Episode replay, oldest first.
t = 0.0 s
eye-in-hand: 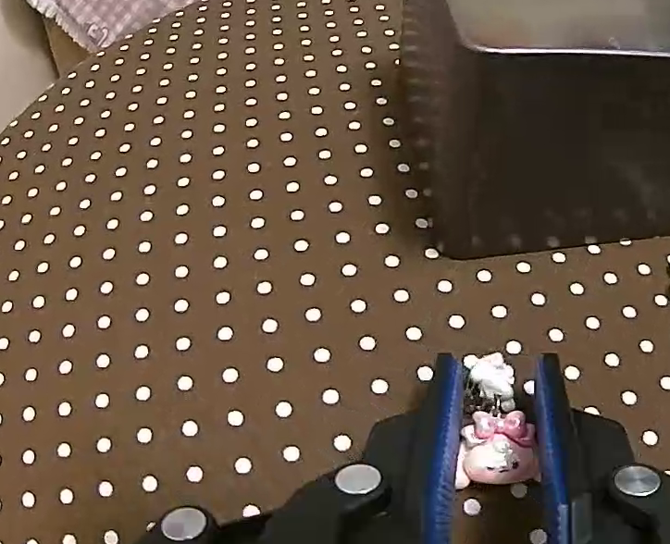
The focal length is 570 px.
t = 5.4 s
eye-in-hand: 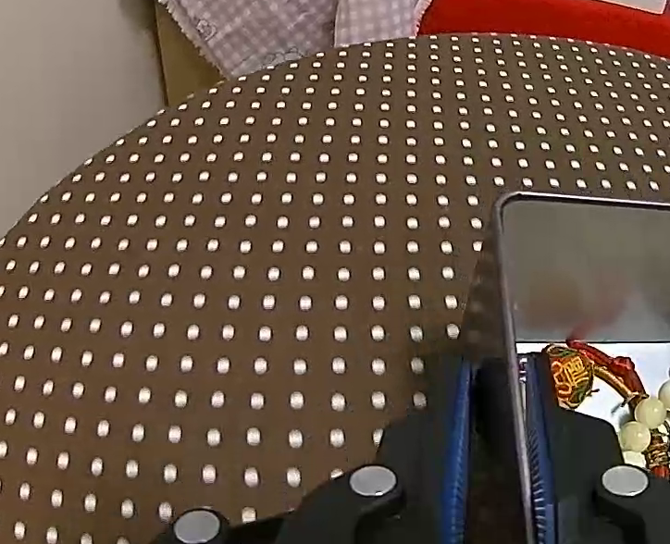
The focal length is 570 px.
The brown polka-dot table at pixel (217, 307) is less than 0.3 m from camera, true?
yes
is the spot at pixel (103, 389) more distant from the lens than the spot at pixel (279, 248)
no
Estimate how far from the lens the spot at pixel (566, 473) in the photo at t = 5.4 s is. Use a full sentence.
Seen from the camera, the spot at pixel (566, 473) in the photo at t = 5.4 s lies at a depth of 0.076 m.
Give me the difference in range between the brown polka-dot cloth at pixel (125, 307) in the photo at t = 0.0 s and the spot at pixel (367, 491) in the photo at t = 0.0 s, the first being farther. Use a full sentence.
Along the optical axis, the brown polka-dot cloth at pixel (125, 307) in the photo at t = 0.0 s lies beyond the spot at pixel (367, 491) in the photo at t = 0.0 s by 0.073 m.
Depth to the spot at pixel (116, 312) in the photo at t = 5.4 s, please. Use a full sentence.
The z-distance from the camera to the spot at pixel (116, 312) in the photo at t = 5.4 s is 0.185 m.
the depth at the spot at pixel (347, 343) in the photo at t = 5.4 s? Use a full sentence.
Measured from the camera, the spot at pixel (347, 343) in the photo at t = 5.4 s is 0.177 m away.
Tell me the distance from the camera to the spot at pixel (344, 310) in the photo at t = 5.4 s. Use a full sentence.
From the lens, the spot at pixel (344, 310) in the photo at t = 5.4 s is about 0.185 m away.
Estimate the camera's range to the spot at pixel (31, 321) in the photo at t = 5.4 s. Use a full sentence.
The z-distance from the camera to the spot at pixel (31, 321) in the photo at t = 5.4 s is 0.182 m.
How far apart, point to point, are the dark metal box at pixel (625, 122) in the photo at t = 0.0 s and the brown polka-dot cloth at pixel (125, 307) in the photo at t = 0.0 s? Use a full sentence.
The vector from the dark metal box at pixel (625, 122) in the photo at t = 0.0 s to the brown polka-dot cloth at pixel (125, 307) in the photo at t = 0.0 s has a length of 0.139 m.
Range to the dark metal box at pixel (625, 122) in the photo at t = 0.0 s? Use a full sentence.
The dark metal box at pixel (625, 122) in the photo at t = 0.0 s is at a depth of 0.119 m.
